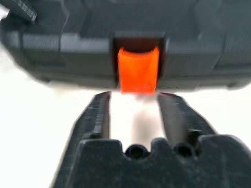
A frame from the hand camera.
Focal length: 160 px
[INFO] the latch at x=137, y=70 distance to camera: 0.120 metres.
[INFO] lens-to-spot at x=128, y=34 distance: 0.114 metres.
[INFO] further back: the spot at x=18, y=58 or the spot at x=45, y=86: The spot at x=45, y=86.
